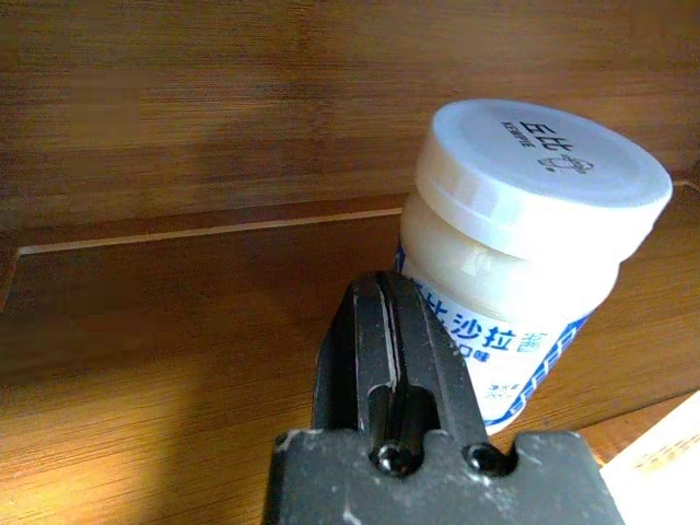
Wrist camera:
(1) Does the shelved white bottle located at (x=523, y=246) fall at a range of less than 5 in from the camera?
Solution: yes
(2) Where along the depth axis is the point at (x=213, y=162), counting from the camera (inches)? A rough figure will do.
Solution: ~8 in
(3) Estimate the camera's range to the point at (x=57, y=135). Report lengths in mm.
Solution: ~178 mm
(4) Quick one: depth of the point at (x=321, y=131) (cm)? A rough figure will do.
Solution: ~21 cm
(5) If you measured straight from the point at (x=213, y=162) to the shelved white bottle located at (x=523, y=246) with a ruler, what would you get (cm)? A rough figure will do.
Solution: ~17 cm
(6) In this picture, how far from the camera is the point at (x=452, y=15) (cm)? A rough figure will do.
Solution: ~19 cm
